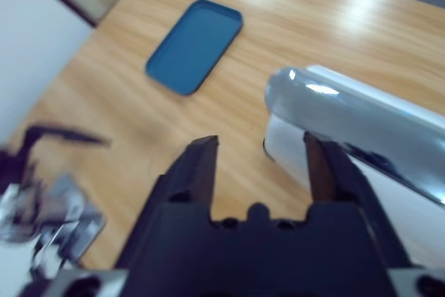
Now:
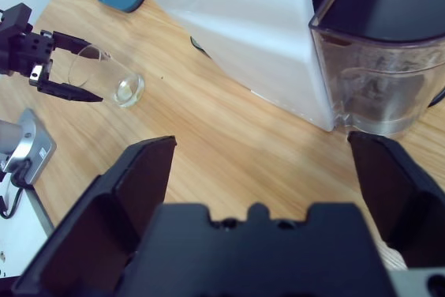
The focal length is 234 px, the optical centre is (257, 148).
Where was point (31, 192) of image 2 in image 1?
[78, 266]
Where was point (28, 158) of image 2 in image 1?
[76, 231]
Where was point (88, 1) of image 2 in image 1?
[131, 69]
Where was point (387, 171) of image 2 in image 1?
on the gripper
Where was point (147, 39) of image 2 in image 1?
[205, 127]
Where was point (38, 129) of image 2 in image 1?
[85, 203]
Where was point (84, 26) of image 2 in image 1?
[130, 95]
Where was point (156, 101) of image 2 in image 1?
[221, 193]
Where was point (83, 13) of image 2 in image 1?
[126, 79]
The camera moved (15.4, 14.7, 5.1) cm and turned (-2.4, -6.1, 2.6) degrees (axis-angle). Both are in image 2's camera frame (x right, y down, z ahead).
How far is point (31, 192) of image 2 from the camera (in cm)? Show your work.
Same point in image 1: (78, 266)
Lens distortion: too large to triangulate
Depth by eye: about 46.7 cm
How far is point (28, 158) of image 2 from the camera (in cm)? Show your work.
Same point in image 1: (76, 231)
Lens distortion: too large to triangulate
Depth by eye: about 46.4 cm
